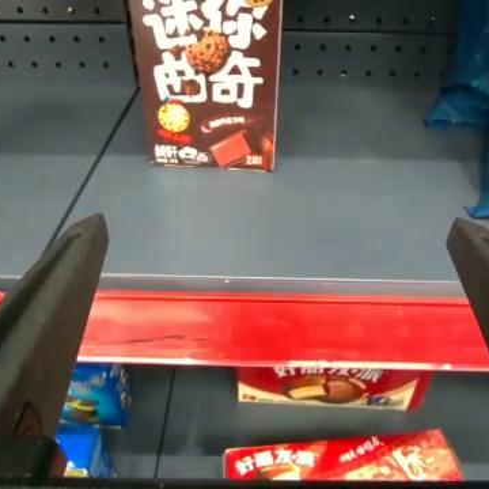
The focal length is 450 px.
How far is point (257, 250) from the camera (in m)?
0.258
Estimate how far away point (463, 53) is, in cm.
41.5
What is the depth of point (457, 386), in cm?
65.3
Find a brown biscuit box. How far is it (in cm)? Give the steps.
Position in the image: (207, 41)
Endpoints: (140, 85), (277, 85)
Span in the image = 277 − 140 = 137 px
Physical span ≈ 9.2 cm
Depth = focal length × physical span / span in the image = 450 × 9.2 / 137 = 30.2 cm
